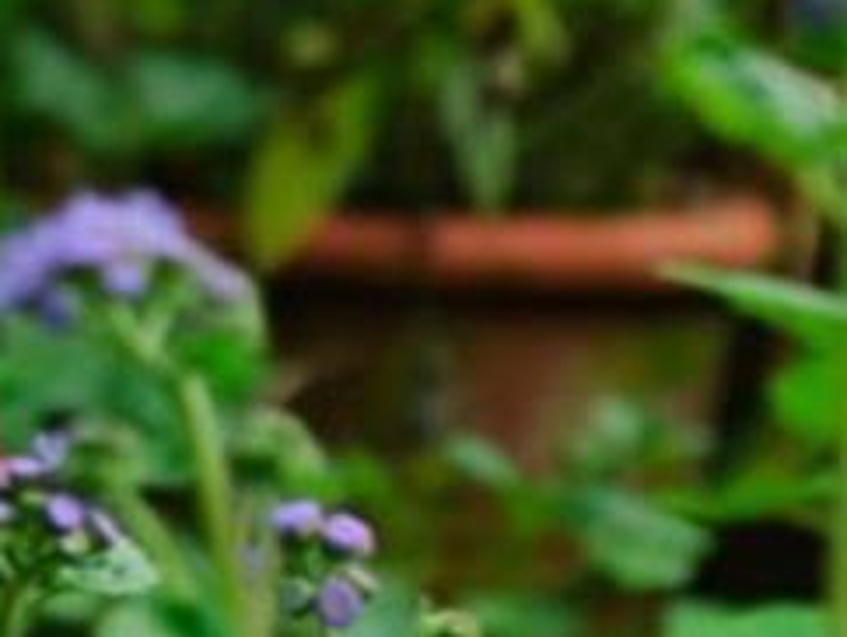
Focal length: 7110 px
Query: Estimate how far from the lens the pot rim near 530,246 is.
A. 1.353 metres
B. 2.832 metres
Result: B
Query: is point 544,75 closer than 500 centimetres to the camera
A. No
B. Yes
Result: B
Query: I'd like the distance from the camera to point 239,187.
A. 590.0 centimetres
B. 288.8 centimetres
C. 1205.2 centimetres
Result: B
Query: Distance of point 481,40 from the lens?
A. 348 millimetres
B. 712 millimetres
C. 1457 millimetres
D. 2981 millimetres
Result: D
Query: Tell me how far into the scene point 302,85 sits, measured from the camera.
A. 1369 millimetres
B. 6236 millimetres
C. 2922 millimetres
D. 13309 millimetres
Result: C
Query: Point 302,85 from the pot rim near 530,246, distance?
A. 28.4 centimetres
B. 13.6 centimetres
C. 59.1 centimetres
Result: B
